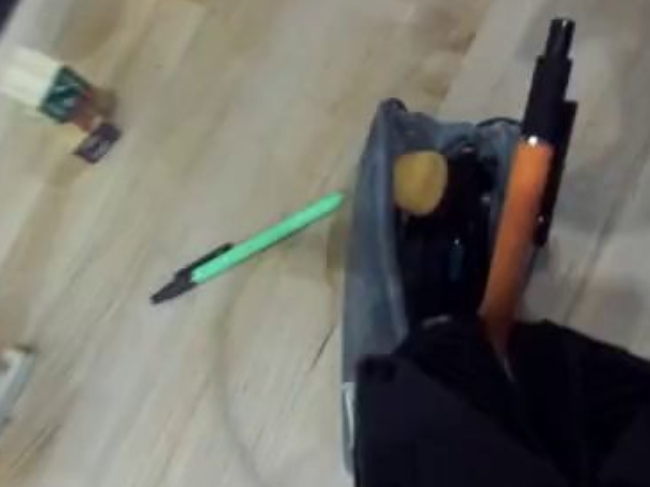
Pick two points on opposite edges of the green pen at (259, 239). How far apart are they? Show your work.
True size ≈ 14.0 cm
Edges: (157, 291), (342, 198)
Size in the image = sqrt((342 - 157)^2 + (291 - 198)^2) = 207 px
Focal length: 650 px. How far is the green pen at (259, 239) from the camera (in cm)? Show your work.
Distance = focal length * true size / size in the image = 650 * 14.0 / 207 = 44.0 cm
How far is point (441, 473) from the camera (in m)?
0.131
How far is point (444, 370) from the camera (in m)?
0.164
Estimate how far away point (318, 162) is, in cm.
44.1
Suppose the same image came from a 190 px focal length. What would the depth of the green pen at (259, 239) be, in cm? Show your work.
Distance = focal length * true size / size in the image = 190 * 14.0 / 207 = 12.9 cm
